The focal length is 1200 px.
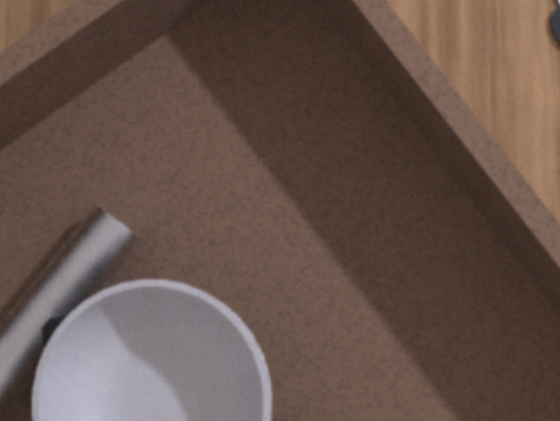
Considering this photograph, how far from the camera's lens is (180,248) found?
574 mm

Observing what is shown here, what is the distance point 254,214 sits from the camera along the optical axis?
1.885 feet

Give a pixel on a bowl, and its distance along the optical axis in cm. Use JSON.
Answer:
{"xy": [152, 405], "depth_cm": 53.4}

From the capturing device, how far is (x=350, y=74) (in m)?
0.58

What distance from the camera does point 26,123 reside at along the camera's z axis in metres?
0.57
